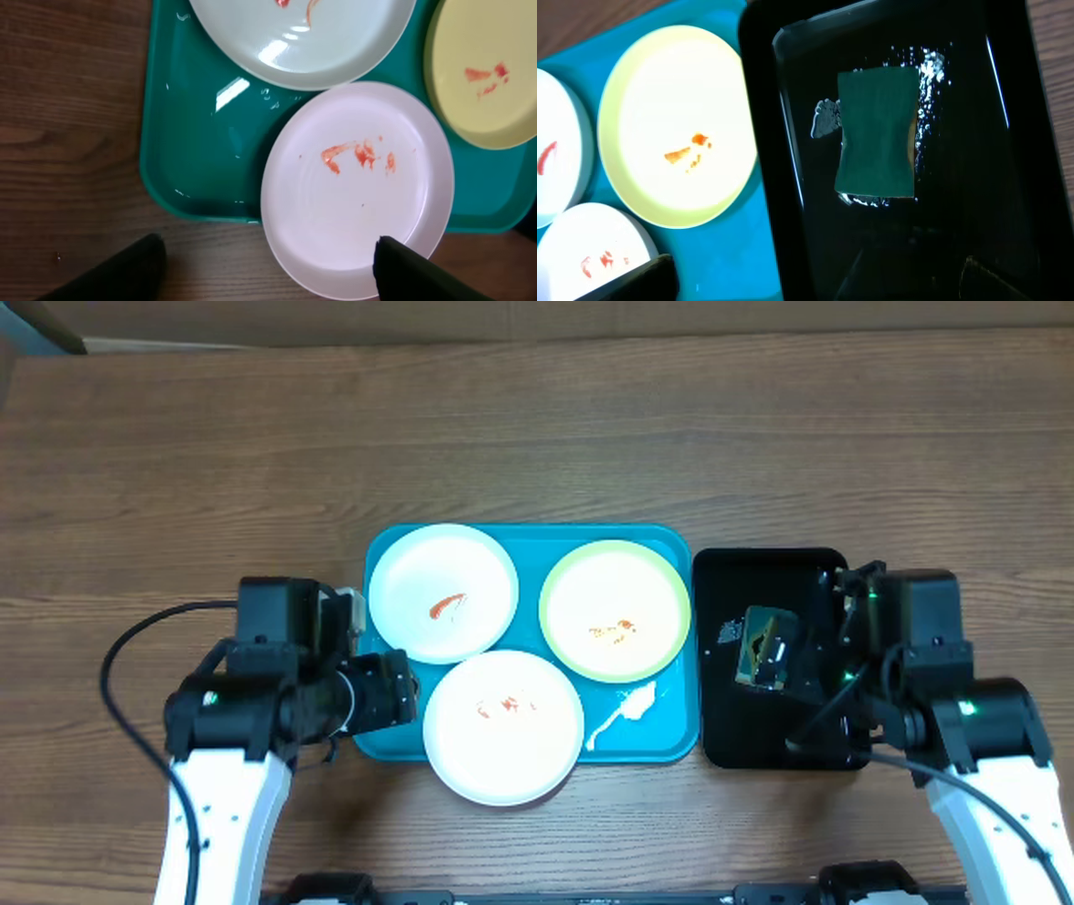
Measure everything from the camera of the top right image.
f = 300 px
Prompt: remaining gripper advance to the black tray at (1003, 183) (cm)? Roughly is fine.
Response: 11 centimeters from the fingertips.

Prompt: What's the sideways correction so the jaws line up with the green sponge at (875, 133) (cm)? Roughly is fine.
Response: Best guess: 4 centimeters right.

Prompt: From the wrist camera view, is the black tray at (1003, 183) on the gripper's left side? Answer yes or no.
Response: no

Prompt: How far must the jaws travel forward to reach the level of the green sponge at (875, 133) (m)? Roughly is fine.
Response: 0.13 meters more.

